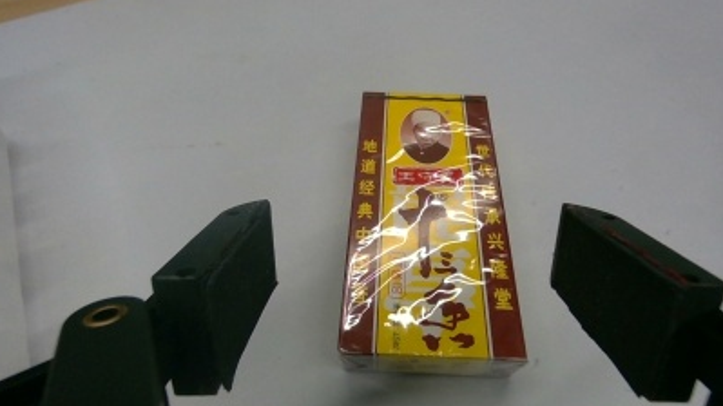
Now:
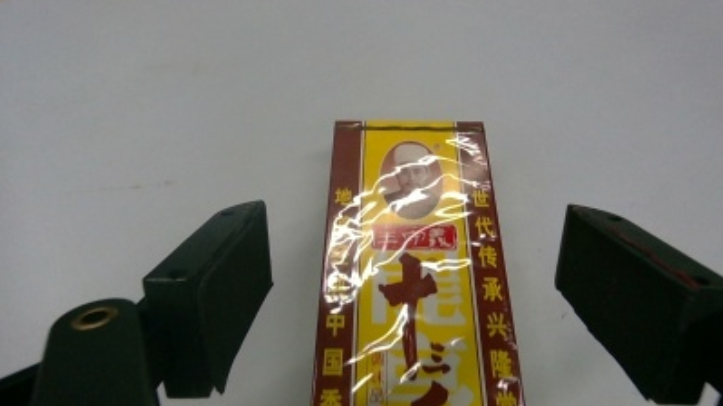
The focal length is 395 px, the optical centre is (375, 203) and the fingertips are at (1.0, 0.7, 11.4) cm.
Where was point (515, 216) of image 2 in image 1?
[514, 177]
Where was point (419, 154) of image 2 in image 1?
[432, 118]
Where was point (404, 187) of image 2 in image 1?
[420, 140]
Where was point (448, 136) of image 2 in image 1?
[456, 105]
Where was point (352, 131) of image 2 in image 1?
[377, 99]
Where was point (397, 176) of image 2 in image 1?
[414, 133]
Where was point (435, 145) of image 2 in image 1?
[446, 112]
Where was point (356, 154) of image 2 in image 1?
[380, 117]
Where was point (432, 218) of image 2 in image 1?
[443, 164]
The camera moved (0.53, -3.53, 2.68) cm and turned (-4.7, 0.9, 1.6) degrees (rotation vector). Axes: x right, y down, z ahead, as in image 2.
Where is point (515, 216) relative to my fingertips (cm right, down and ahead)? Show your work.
Match in image 1: (514, 177)
Lens distortion: small
Corrected for the turn = (514, 177) rotated by (4.7, -0.9, -1.6) degrees = (507, 141)
Shift in y = 141 − 216 = -75 px
Pixels from centre = 141 − 203 = -62 px
Depth = (focal length × move down − pixels from centre × move ahead) ÷ shift = (395 × (-3.53) − (-62) × 2.68) ÷ (-75) = (-1394.35 − (-166.16)) ÷ (-75) = -1228.19 ÷ (-75) = 16.4 cm
Right of the camera = (x − centre x) × depth ÷ focal length = (515 − 375) × 16.4 ÷ 395 = 5.8 cm
Down from the camera = (y − centre y) × depth ÷ focal length = (216 − 203) × 16.4 ÷ 395 = 0.5 cm
Offset = (right, down, depth) − fingertips = (5.8, 0.5, 16.4) − (1.0, 0.7, 11.4) = (4.8, -0.2, 5.0) cm
Between the fingers? no
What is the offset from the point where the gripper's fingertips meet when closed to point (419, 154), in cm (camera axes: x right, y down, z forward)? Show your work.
Match in image 1: (432, 118)
Lens distortion: small
Corrected for the turn = (432, 118) rotated by (4.7, -0.9, -1.6) degrees = (424, 82)
Shift in y = 82 − 154 = -72 px
Pixels from centre = 82 − 203 = -121 px
Depth = (focal length × move down − pixels from centre × move ahead) ÷ shift = (395 × (-3.53) − (-121) × 2.68) ÷ (-72) = (-1394.35 − (-324.28)) ÷ (-72) = -1070.07 ÷ (-72) = 14.9 cm
Right of the camera = (x − centre x) × depth ÷ focal length = (419 − 375) × 14.9 ÷ 395 = 1.7 cm
Down from the camera = (y − centre y) × depth ÷ focal length = (154 − 203) × 14.9 ÷ 395 = -1.8 cm
Offset = (right, down, depth) − fingertips = (1.7, -1.8, 14.9) − (1.0, 0.7, 11.4) = (0.7, -2.5, 3.5) cm
Between the fingers? no
